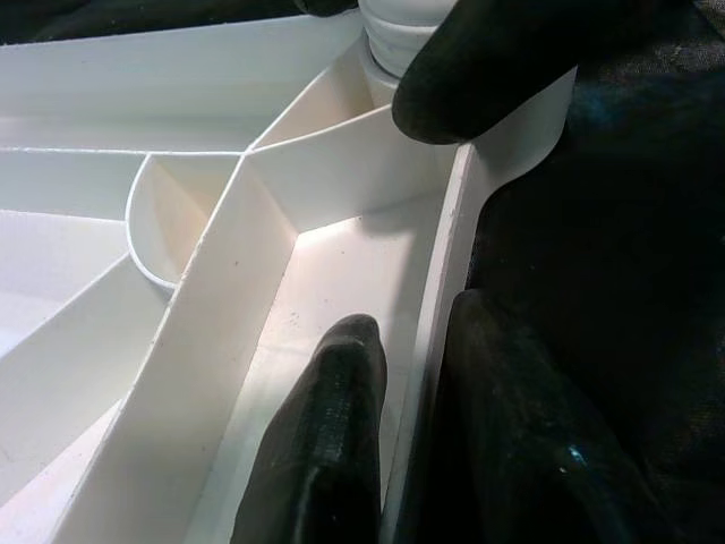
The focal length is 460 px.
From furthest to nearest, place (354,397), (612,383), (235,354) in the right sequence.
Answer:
(235,354) → (612,383) → (354,397)

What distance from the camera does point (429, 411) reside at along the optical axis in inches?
3.28

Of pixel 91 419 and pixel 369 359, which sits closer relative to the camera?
pixel 369 359

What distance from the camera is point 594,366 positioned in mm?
98

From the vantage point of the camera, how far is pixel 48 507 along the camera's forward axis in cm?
12.3

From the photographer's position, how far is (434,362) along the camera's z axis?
0.278 ft

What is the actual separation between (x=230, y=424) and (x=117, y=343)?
45mm

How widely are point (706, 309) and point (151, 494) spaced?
0.415ft

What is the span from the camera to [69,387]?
0.134 meters

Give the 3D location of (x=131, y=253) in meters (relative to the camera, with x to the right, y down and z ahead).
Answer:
(-0.070, -0.005, 0.138)

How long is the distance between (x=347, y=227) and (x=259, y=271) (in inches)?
1.30

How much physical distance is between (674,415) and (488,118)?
2.75 inches

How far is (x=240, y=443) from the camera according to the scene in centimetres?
12.1

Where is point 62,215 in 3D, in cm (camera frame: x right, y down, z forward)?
(-13.5, -2.4, 20.6)

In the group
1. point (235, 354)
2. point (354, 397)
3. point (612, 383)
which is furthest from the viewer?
point (235, 354)

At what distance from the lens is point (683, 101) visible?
13.0 cm

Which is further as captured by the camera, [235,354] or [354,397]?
[235,354]

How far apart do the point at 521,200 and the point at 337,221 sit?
0.204 ft

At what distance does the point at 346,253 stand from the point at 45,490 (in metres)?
0.108

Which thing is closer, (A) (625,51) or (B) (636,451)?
(B) (636,451)

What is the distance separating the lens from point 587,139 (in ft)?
0.433

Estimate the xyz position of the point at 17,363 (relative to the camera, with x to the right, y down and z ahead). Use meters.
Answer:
(-0.095, 0.025, 0.126)

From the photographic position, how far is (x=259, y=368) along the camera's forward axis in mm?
135
